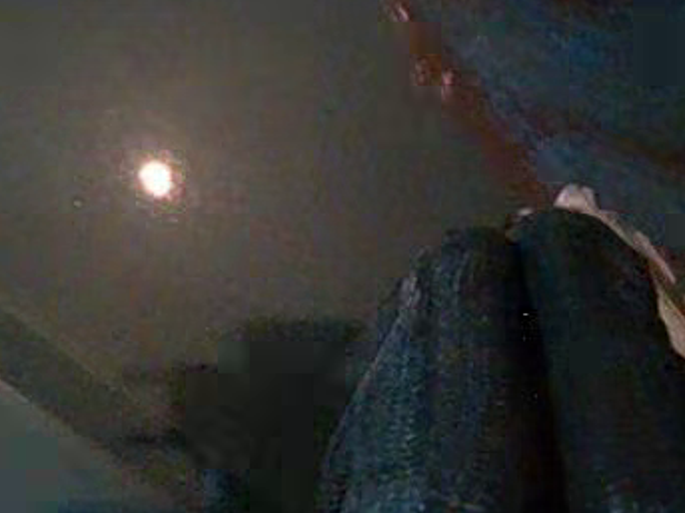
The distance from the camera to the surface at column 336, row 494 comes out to 7 cm.
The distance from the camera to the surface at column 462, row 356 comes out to 7 cm.
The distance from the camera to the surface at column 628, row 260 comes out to 8 cm.
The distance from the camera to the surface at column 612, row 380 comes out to 7 cm.
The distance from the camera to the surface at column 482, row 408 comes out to 6 cm.
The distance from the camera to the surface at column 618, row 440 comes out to 6 cm.
